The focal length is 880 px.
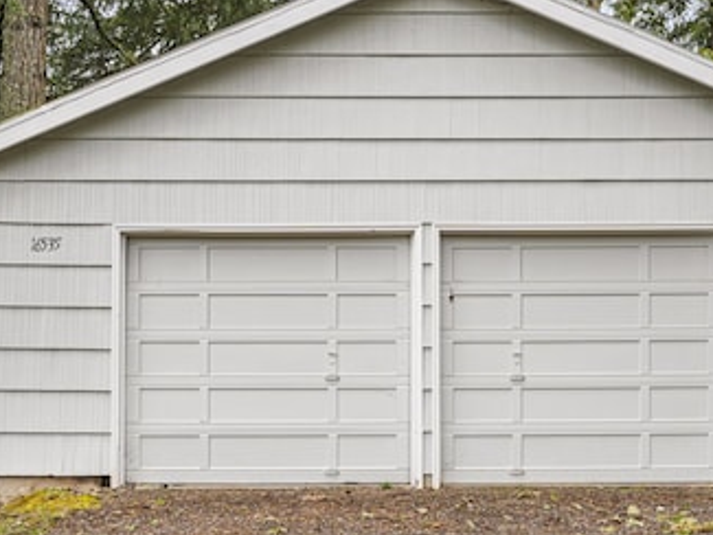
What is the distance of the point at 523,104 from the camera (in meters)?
6.37

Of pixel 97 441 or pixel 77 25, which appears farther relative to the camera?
pixel 77 25

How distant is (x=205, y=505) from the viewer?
604 cm

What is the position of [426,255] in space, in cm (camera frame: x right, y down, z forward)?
(52, -9, 639)

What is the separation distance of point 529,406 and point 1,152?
4235 millimetres

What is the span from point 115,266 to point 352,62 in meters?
2.27

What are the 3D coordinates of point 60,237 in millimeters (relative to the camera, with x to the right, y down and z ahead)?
(-2131, -213, 6494)

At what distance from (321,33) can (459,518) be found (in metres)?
3.55

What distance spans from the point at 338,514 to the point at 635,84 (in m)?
3.69

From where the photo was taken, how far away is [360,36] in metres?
6.44

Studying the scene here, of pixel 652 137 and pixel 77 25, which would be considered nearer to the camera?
pixel 652 137

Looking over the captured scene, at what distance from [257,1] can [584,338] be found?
20.1ft

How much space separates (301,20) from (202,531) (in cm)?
352

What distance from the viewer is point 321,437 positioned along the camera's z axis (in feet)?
21.4

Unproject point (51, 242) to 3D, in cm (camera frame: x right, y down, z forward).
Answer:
(-219, -18, 649)

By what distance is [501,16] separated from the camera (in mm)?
6398

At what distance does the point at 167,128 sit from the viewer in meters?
6.48

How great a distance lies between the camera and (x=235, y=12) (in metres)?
10.3

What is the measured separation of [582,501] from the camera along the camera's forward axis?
5959 mm

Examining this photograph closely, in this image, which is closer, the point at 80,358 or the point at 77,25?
the point at 80,358

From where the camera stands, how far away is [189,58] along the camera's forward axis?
248 inches
